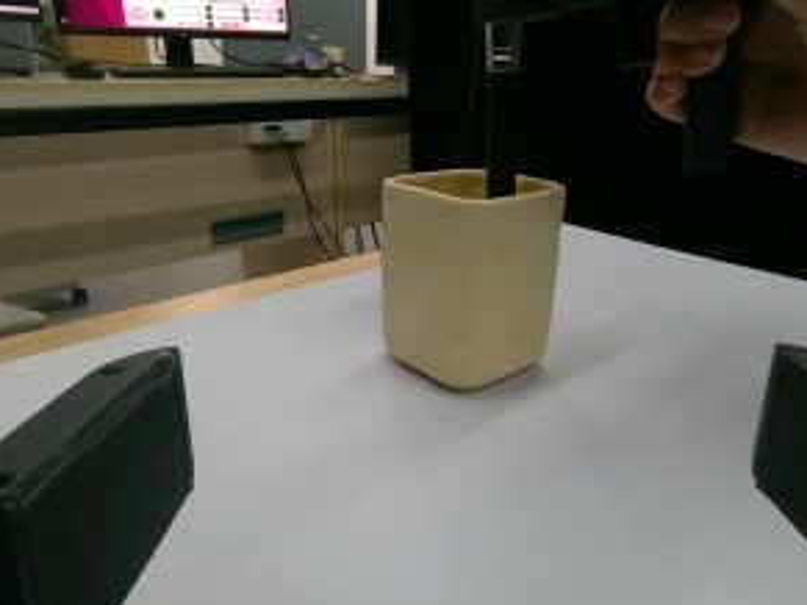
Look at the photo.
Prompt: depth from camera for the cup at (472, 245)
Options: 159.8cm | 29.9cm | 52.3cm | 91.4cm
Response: 29.9cm

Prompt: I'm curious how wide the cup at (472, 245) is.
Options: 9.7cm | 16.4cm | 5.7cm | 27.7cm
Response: 9.7cm

